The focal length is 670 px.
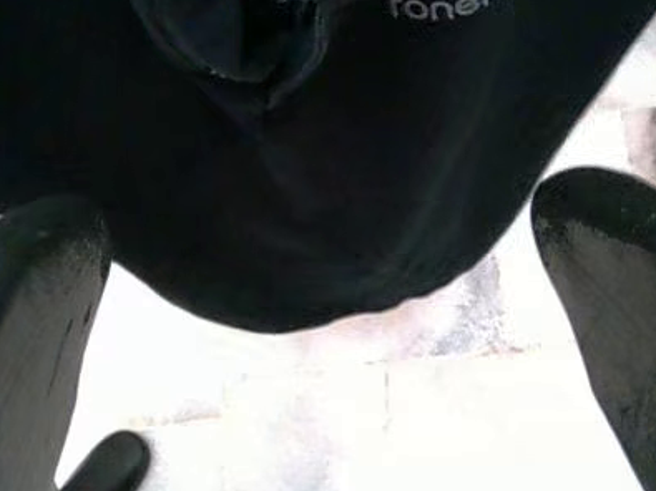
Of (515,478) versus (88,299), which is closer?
(88,299)

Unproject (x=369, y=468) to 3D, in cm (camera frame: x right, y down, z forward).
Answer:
(4.5, 23.3, 71.6)

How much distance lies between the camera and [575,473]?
2.232 ft

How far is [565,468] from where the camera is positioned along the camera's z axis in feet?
2.241

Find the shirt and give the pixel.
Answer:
[271, 78]

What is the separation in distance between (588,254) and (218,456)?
0.701 m

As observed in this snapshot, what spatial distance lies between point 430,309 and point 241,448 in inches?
10.19

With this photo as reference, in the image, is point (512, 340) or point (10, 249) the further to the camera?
point (512, 340)

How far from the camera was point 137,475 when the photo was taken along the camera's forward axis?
737 millimetres

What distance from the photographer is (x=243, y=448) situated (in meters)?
0.737

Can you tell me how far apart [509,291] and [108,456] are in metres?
0.484

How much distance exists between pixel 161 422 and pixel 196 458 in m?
0.059

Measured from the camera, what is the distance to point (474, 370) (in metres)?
0.732

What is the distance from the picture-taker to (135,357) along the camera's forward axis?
776mm

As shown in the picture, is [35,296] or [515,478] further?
[515,478]

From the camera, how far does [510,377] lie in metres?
0.726

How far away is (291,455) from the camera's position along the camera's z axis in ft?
2.390

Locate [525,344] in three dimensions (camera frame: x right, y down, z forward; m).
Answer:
(0.215, 0.106, 0.739)
